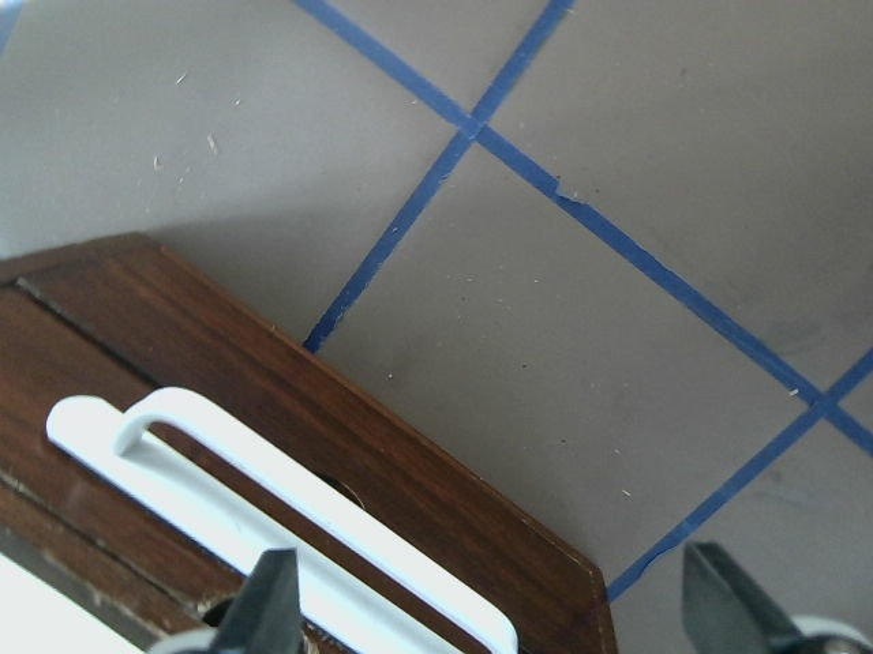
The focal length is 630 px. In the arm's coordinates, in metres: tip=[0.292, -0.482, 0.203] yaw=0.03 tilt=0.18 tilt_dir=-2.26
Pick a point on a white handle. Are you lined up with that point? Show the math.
White handle: pixel (178, 408)
Spot straight below the gripper: (504, 346)
Gap right in the picture ≈ -0.103 m
Gap up in the picture ≈ 0.022 m (as if seen from straight overhead; perspective puts the point's pixel below the landing spot)
Picture right, in the arm's axes = (cos(yaw), sin(yaw)) = (cos(0.03), sin(0.03)) = (1.000, 0.030)
Picture up, in the arm's axes = (-sin(yaw), cos(yaw)) = (-0.030, 1.000)
Move = gap right · picture right + gap up · picture up = -0.103 · (1.000, 0.030) + 0.022 · (-0.030, 1.000) = (-0.104, 0.019) m
New position = tip + move = (0.292, -0.482) + (-0.104, 0.019) = (0.188, -0.463) m
Distance to move = √((-0.104)² + 0.019²) = 0.106 m
Lined up (within 0.02 m)? 0.106 ≥ 0.02, so no
